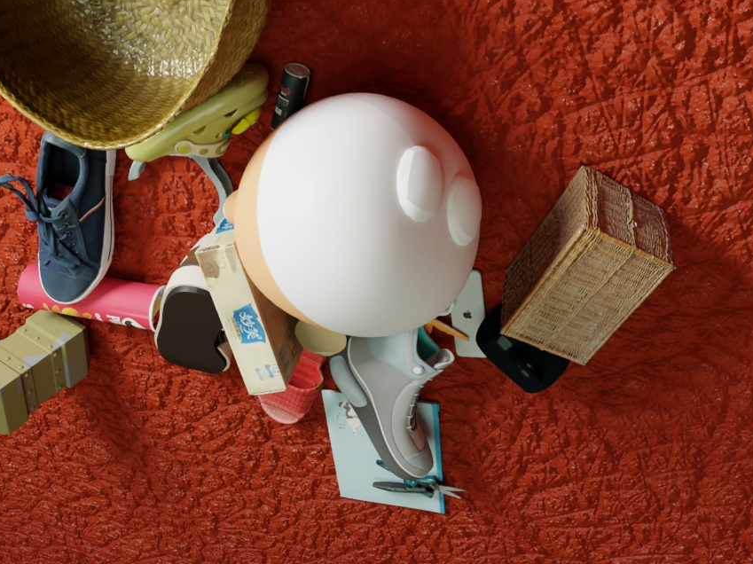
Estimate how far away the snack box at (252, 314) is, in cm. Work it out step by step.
Edges: (221, 228), (284, 390)
Actual size parallel to the image plane ≈ 22.2 cm
Apparent size = √((284 − 221)² + (390 − 228)²) = 174 px
Focal length ≈ 810 px
Depth = focal length × actual size ÷ apparent size = 810 × 22.2 ÷ 174 = 103.3 cm
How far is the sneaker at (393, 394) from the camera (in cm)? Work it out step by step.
Edges: (407, 331), (407, 479)
Actual size parallel to the image plane ≈ 20.6 cm
Apparent size = 479 − 331 = 148 px
Depth = focal length × actual size ÷ apparent size = 810 × 20.6 ÷ 148 = 112.7 cm
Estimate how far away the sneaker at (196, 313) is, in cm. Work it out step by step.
Edges: (197, 243), (222, 372)
Actual size parallel to the image plane ≈ 18.6 cm
Apparent size = √((222 − 197)² + (372 − 243)²) = 131 px
Depth = focal length × actual size ÷ apparent size = 810 × 18.6 ÷ 131 = 115.0 cm
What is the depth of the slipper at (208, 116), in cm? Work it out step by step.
Edges: (134, 161), (266, 70)
Actual size parallel to the image plane ≈ 18.6 cm
Apparent size = √((266 − 134)² + (161 − 70)²) = 160 px
Depth = focal length × actual size ÷ apparent size = 810 × 18.6 ÷ 160 = 94.2 cm
